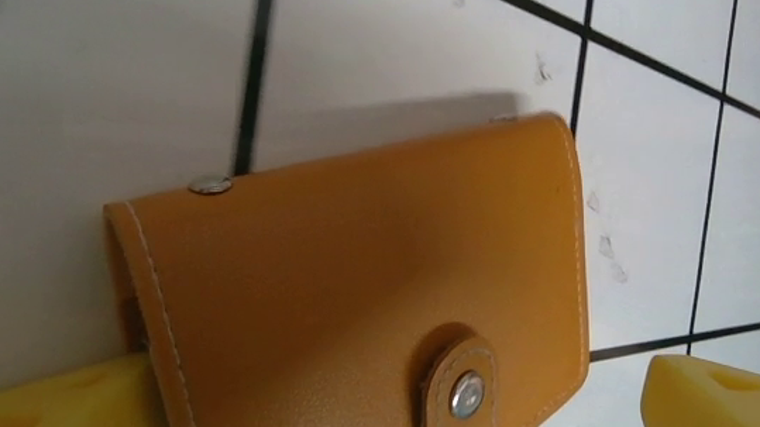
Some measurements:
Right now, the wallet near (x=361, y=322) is 1.3cm from the gripper tips.
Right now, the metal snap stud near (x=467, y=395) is 1.7cm from the gripper tips.
